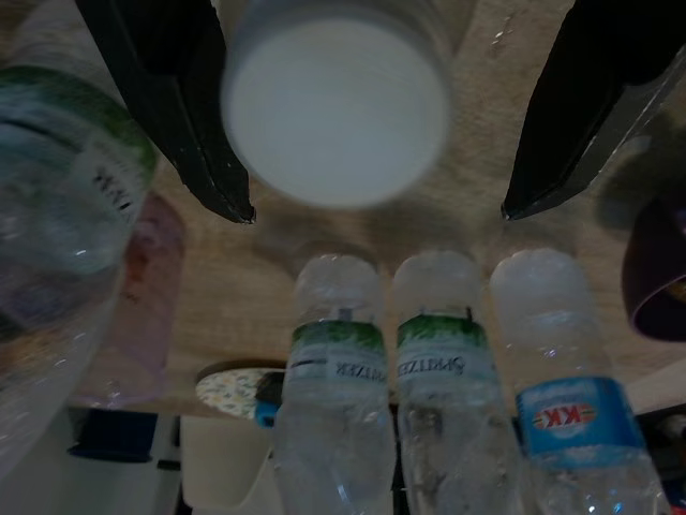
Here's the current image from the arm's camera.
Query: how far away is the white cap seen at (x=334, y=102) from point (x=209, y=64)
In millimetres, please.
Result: 21
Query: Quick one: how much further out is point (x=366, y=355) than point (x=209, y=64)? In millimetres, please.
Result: 173
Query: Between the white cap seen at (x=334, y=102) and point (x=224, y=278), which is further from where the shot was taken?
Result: point (x=224, y=278)
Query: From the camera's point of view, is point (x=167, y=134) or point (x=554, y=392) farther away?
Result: point (x=554, y=392)
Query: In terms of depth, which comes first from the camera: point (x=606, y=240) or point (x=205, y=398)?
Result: point (x=606, y=240)
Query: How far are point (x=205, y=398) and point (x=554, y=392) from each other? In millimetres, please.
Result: 457
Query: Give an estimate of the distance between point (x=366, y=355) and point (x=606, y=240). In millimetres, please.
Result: 173
